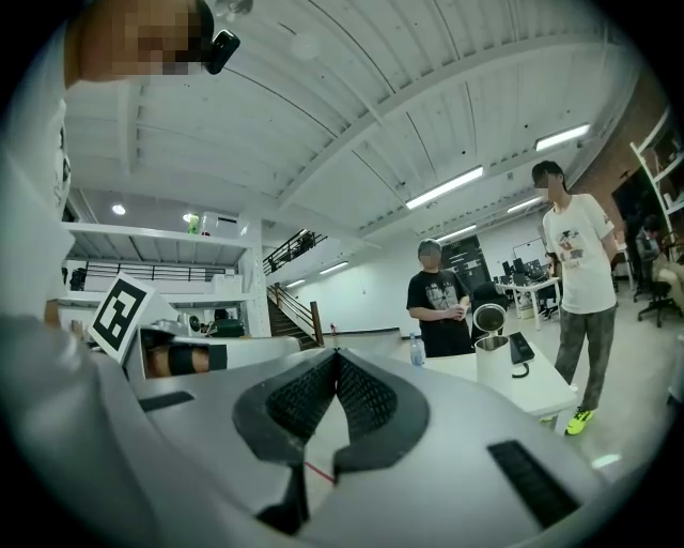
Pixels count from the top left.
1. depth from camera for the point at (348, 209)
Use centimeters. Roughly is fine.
Somewhere near 280 centimeters.
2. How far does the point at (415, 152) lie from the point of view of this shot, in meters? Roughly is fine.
The point at (415, 152) sits about 1.70 meters away.
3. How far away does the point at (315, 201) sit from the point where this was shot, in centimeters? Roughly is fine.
The camera is 243 centimeters from the point at (315, 201).
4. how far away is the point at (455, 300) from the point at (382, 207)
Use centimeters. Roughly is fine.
That's roughly 226 centimeters.
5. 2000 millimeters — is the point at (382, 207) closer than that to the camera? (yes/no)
no
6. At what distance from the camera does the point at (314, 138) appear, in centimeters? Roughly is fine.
It's roughly 139 centimeters from the lens.
